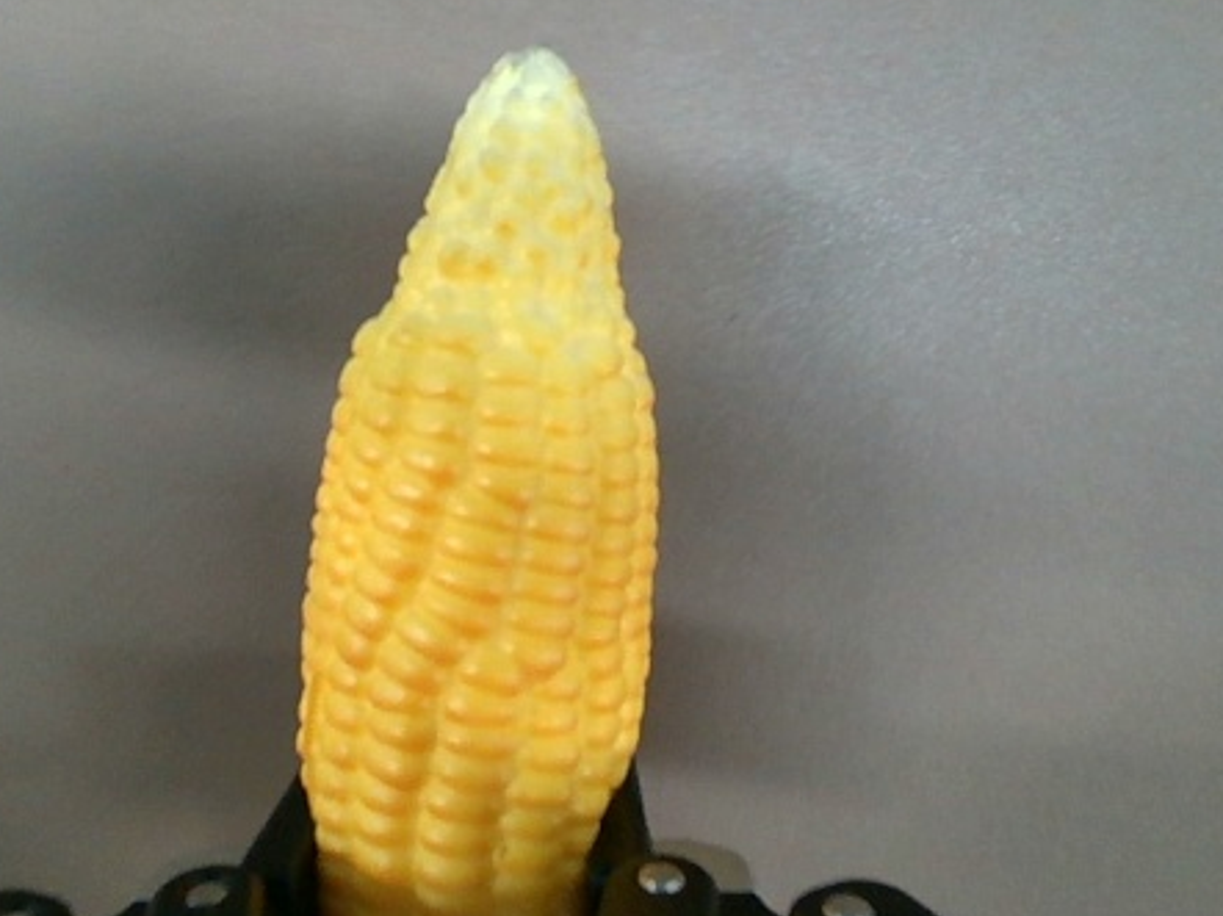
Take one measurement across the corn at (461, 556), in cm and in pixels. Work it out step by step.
Real size ~ 3.9 cm
Edges: (313, 549), (650, 567)
Size in pixels = sqrt((650 - 313)**2 + (567 - 549)**2) = 337 px
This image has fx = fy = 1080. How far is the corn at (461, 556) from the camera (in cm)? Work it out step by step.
Depth = focal length * real size / size in pixels = 1080 * 3.9 / 337 = 12.5 cm
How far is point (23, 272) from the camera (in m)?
0.184
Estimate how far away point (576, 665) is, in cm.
11.8
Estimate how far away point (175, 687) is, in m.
0.195
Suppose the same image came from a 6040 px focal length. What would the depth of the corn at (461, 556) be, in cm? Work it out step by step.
Depth = focal length * real size / size in pixels = 6040 * 3.9 / 337 = 69.9 cm
